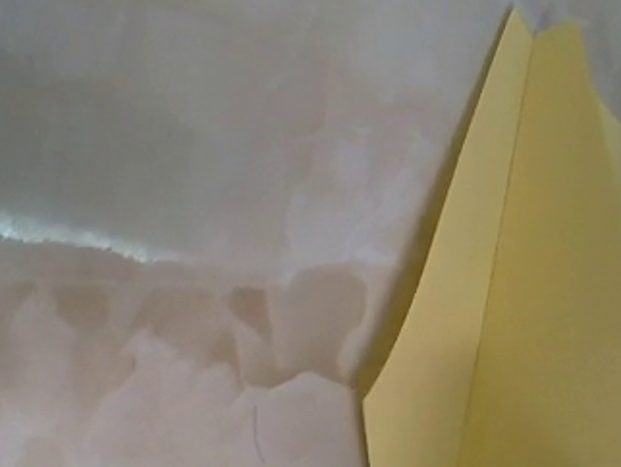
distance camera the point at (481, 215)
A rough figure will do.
8 inches

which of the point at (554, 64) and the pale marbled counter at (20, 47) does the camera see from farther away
the point at (554, 64)

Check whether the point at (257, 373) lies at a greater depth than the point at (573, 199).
no

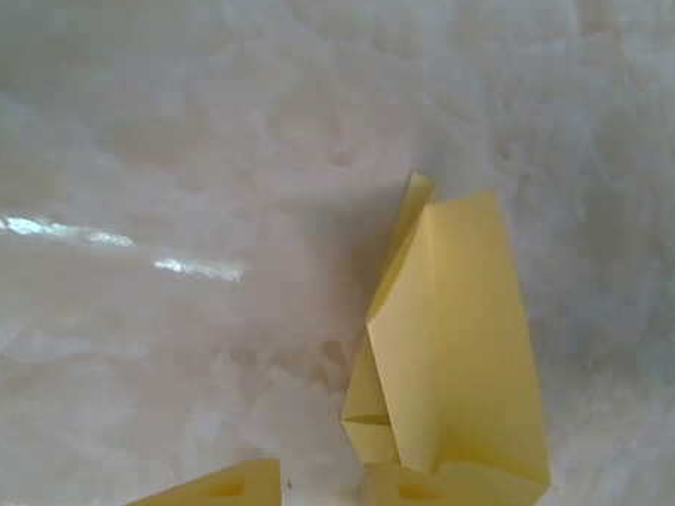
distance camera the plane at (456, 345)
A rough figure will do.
8 inches

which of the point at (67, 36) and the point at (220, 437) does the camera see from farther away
the point at (220, 437)

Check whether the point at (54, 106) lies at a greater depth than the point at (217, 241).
no

